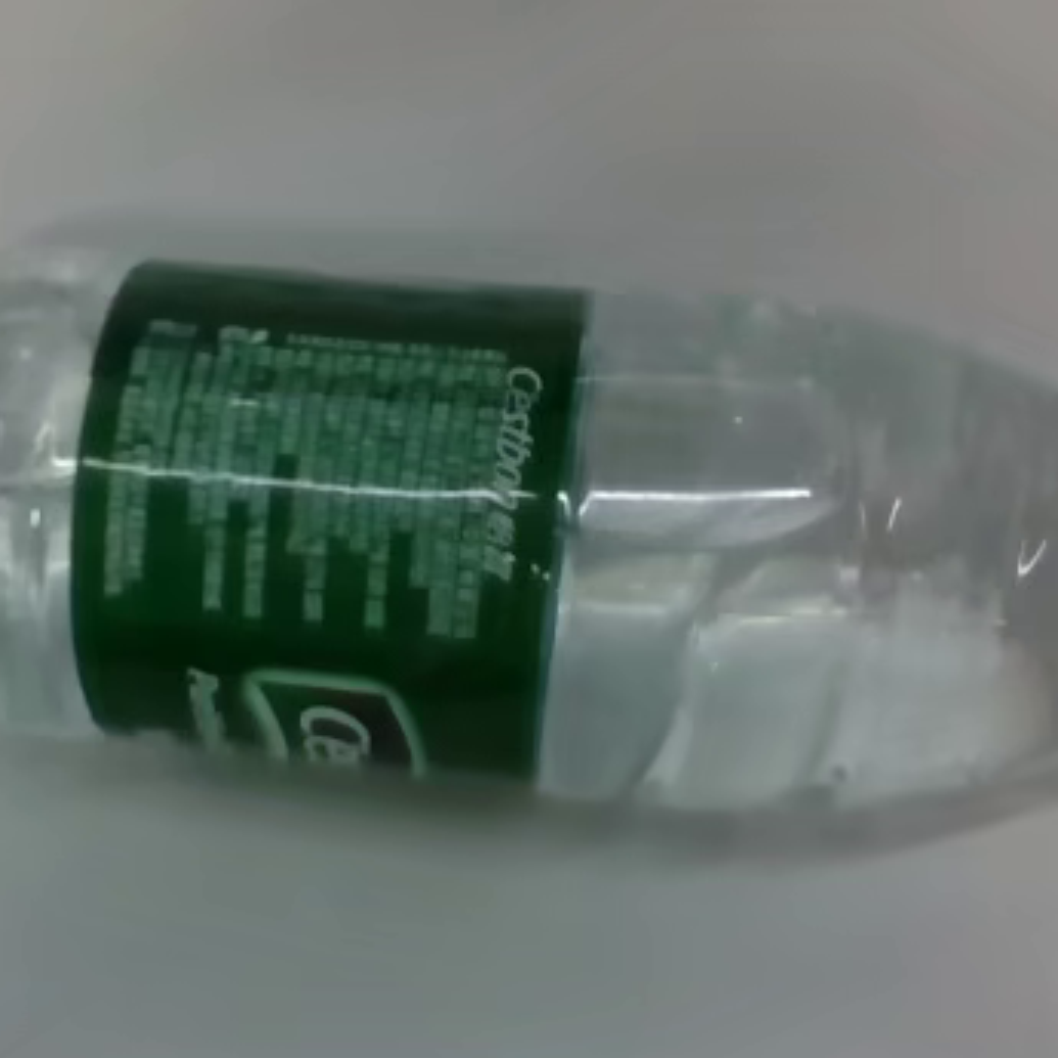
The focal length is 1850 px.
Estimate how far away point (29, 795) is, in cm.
25.6
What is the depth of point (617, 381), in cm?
20.5
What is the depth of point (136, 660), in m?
0.213
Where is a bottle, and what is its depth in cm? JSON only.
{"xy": [657, 553], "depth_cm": 20.0}
